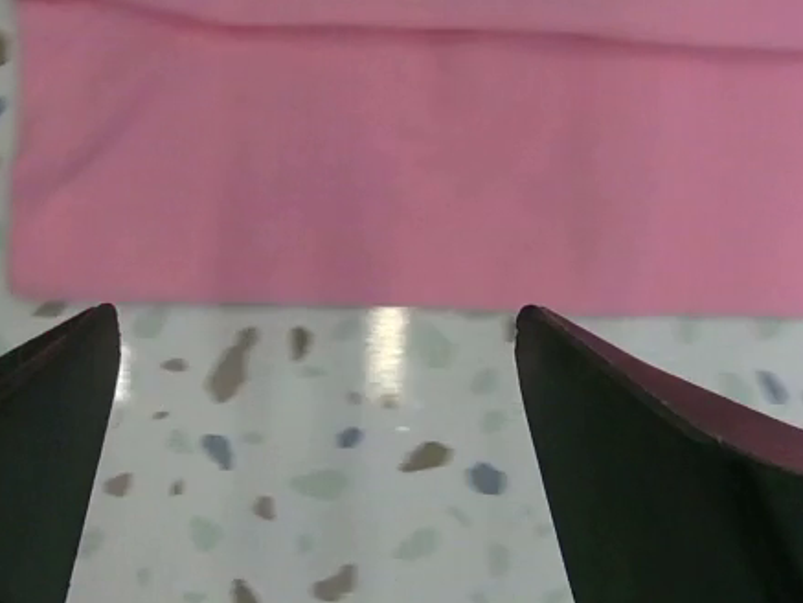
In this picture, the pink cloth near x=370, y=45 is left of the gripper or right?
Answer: right
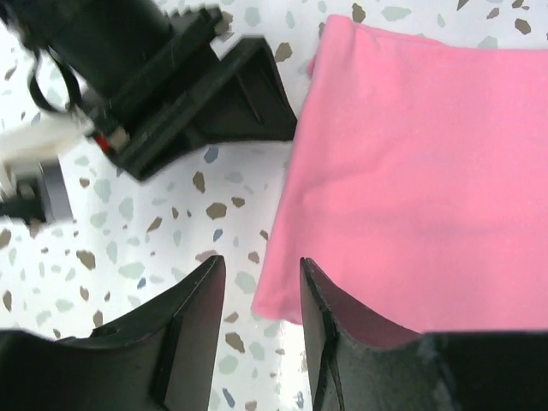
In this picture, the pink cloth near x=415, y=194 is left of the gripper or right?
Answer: right
